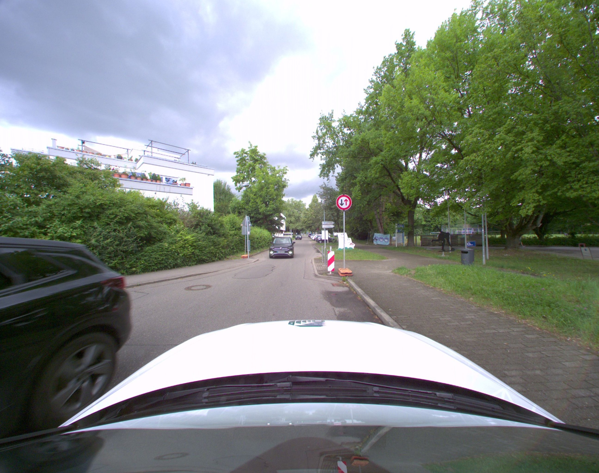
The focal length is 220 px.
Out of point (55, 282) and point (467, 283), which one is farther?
point (467, 283)

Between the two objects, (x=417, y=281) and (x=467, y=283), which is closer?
(x=467, y=283)

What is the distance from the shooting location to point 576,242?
2676cm

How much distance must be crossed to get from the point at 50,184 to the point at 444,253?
2373cm

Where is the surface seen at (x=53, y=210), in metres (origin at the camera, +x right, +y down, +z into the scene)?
(-8.38, -0.83, 7.51)

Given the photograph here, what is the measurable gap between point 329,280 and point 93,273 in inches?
262

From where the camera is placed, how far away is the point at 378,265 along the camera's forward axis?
11804 mm

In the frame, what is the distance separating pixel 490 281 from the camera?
519 cm

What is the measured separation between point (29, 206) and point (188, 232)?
5.49m

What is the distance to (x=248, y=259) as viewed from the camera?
14.8 meters

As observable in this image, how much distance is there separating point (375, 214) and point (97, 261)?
37832 millimetres

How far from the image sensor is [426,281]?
20.6 ft

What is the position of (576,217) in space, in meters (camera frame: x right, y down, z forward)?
(12.09, -0.78, 9.92)

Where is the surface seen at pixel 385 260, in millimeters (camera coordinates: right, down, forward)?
(5349, 1614, 14604)

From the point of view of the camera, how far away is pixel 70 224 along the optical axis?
748 centimetres

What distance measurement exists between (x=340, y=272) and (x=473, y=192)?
30.9ft

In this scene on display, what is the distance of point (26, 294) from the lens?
1.65m

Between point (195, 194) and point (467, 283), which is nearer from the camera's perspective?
point (467, 283)

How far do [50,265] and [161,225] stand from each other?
29.7 ft

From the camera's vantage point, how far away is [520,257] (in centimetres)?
1501

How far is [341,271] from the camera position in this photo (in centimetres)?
810

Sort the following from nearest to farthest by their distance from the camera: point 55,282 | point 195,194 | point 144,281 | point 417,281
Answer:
1. point 55,282
2. point 144,281
3. point 417,281
4. point 195,194

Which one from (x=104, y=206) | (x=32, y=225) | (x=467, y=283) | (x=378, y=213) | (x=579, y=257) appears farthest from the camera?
(x=378, y=213)
